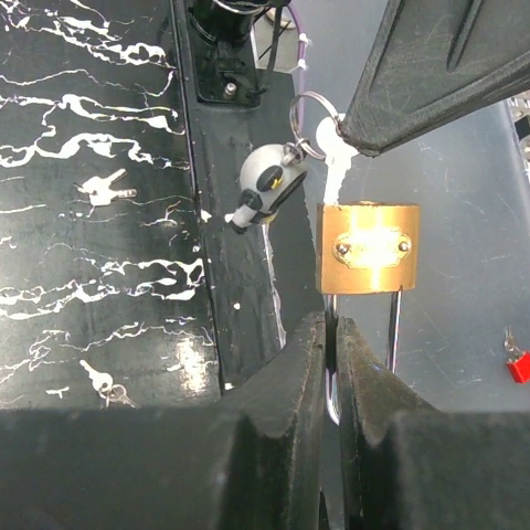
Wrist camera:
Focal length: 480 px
<question>Which side of the image centre has room free of the brass padlock, left or right?</question>
<answer>left</answer>
<question>Would the brass padlock be on the right or left hand side of a person facing the camera head-on?</question>
<answer>left</answer>
